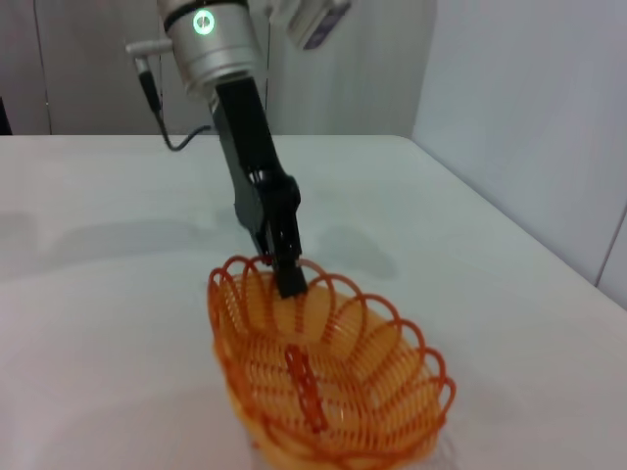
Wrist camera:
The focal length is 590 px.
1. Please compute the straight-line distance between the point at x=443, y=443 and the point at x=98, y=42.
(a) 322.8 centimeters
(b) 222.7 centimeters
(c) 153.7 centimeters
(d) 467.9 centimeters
(c) 153.7 centimeters
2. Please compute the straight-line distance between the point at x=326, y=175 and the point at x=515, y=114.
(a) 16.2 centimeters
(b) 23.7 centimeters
(b) 23.7 centimeters
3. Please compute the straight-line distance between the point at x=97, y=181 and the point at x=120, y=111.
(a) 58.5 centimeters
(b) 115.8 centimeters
(b) 115.8 centimeters
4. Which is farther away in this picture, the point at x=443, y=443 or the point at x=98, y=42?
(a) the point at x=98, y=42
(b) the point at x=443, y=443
(a) the point at x=98, y=42
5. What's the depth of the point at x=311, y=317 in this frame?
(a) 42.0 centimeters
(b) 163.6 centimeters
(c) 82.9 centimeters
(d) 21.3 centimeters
(a) 42.0 centimeters
